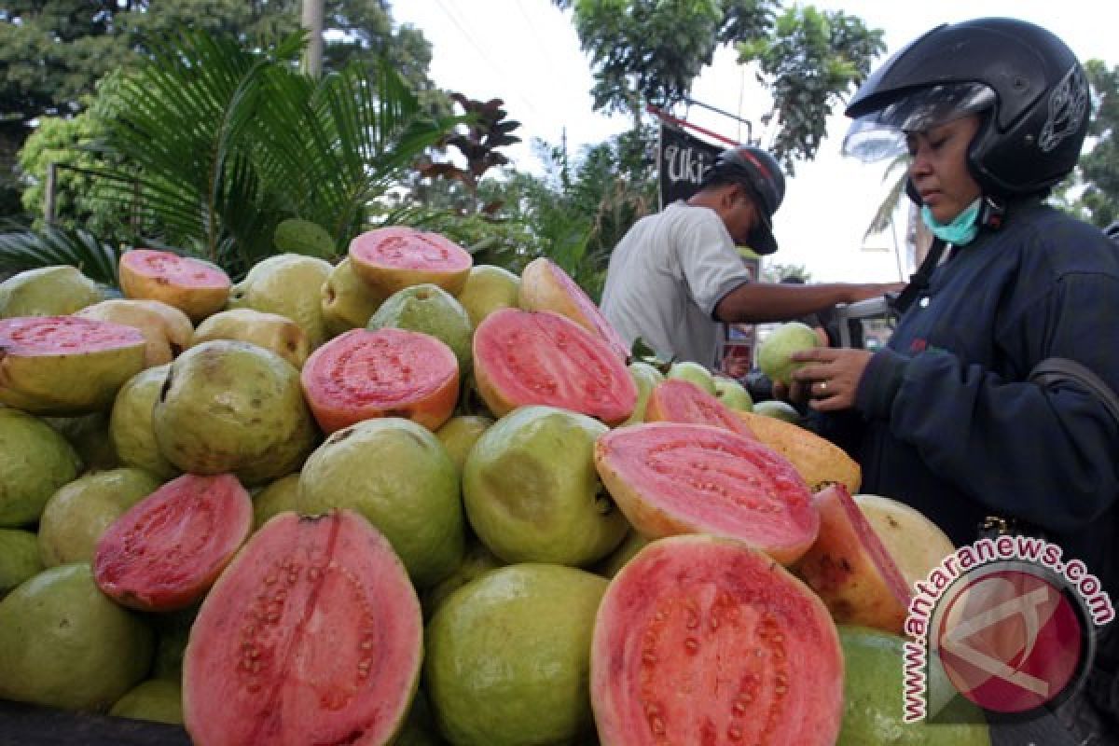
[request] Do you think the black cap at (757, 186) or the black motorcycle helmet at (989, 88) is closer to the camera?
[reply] The black motorcycle helmet.
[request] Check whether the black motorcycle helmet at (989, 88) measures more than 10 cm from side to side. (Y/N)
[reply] Y.
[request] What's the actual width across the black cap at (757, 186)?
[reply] 17.6 cm.
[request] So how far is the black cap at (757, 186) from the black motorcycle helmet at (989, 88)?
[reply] 89.6 cm.
